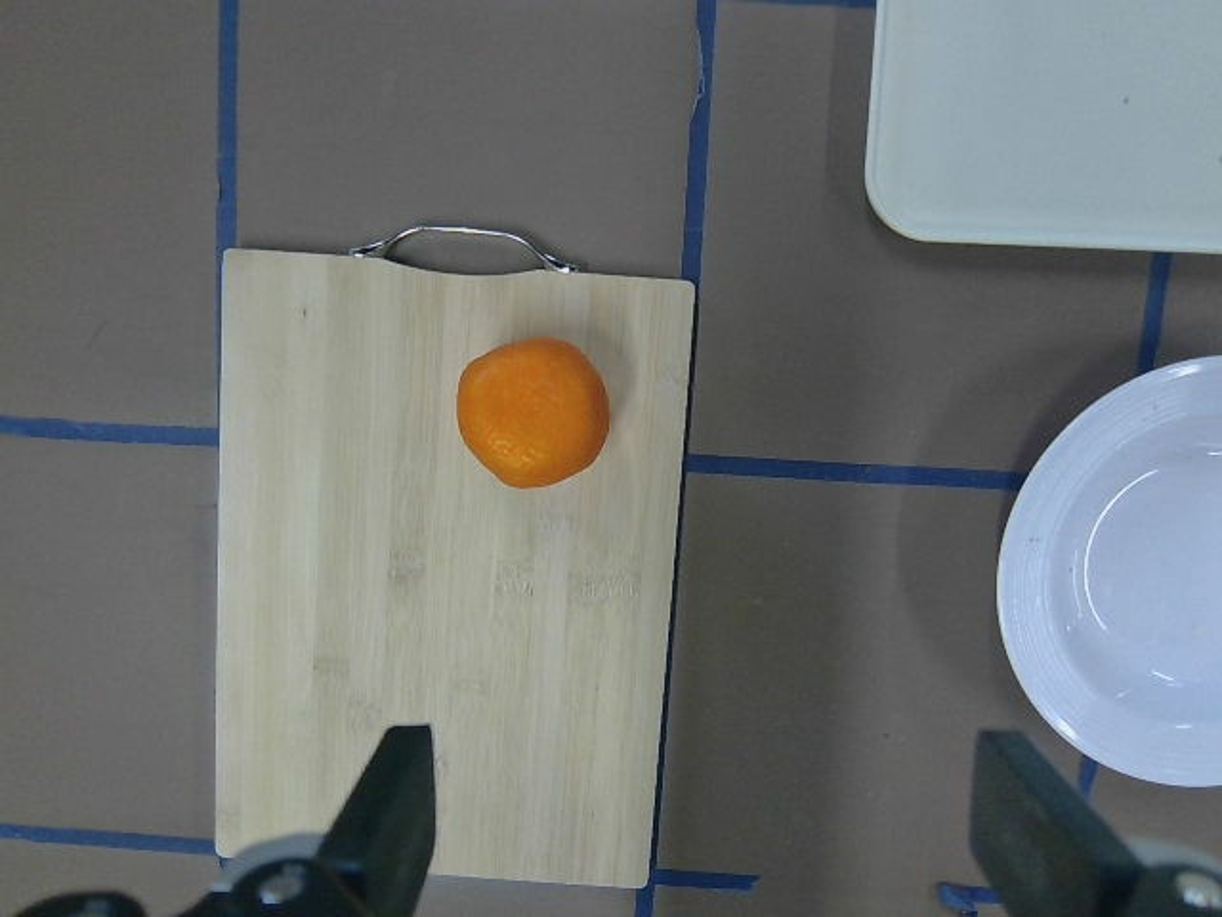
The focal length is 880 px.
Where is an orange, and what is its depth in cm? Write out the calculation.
Pixel: (533, 411)
Opposite edges: (468, 444), (603, 377)
Size in the image = sqrt((603 - 468)^2 + (444 - 377)^2) = 151 px
Physical size: about 7.2 cm
Distance from the camera = focal length * physical size / size in the image = 880 * 7.2 / 151 = 42.0 cm
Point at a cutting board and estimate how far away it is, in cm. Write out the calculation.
Pixel: (365, 648)
Opposite edges: (217, 553), (673, 586)
Size in the image = sqrt((673 - 217)^2 + (586 - 553)^2) = 457 px
Physical size: about 24.5 cm
Distance from the camera = focal length * physical size / size in the image = 880 * 24.5 / 457 = 47.2 cm
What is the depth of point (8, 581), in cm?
48.9
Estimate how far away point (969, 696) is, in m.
0.49
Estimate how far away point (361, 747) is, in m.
0.48
